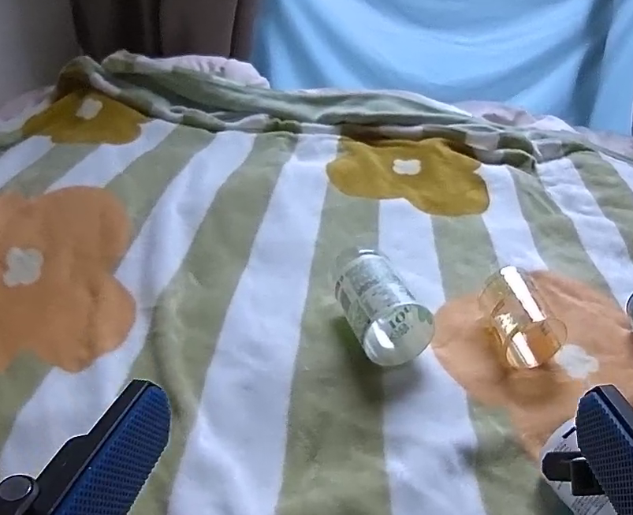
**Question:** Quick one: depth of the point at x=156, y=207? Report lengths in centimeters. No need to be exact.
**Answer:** 56 centimeters

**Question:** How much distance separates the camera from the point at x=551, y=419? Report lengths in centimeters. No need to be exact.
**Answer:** 34 centimeters

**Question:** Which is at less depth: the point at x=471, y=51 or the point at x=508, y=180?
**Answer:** the point at x=508, y=180

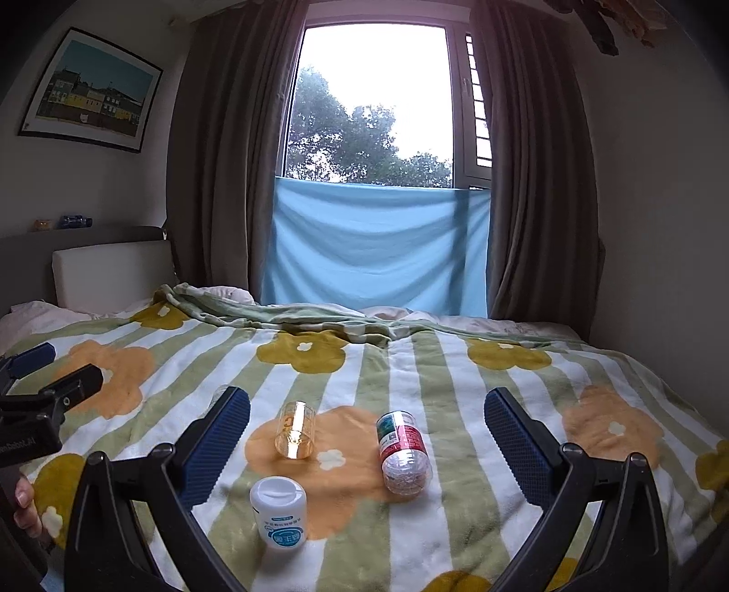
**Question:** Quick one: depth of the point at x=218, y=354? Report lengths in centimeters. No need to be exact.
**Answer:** 65 centimeters

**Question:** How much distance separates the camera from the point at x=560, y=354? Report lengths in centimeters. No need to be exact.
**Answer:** 66 centimeters

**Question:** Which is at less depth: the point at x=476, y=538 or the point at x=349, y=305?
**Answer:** the point at x=476, y=538

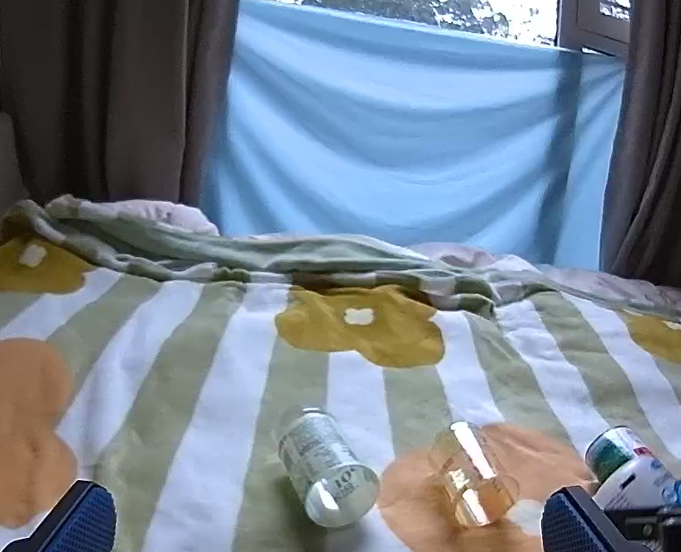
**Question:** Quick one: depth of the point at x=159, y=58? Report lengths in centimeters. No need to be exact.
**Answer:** 98 centimeters

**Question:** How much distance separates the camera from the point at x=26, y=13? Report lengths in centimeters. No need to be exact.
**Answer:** 93 centimeters

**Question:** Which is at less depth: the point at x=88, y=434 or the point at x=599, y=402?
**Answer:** the point at x=88, y=434

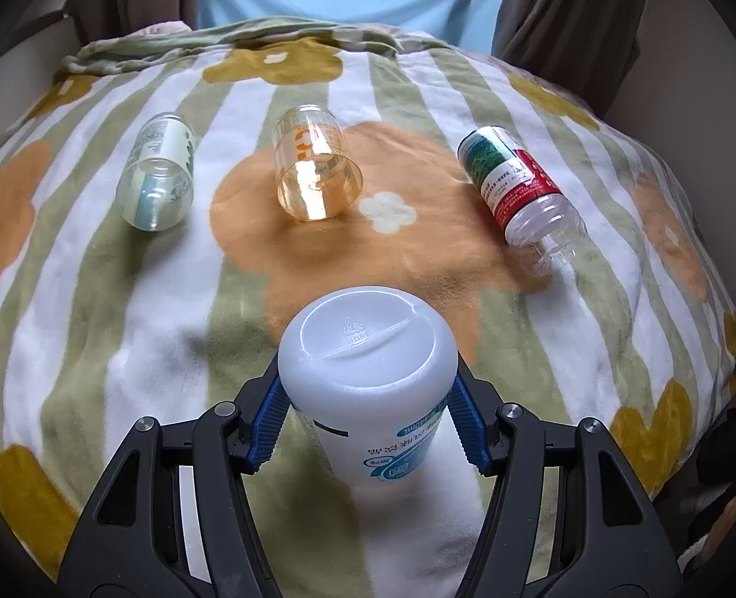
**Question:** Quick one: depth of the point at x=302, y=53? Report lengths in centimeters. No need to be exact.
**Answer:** 37 centimeters

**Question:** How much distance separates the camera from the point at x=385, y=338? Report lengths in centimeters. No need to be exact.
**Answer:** 9 centimeters

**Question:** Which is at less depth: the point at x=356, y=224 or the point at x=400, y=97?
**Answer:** the point at x=356, y=224

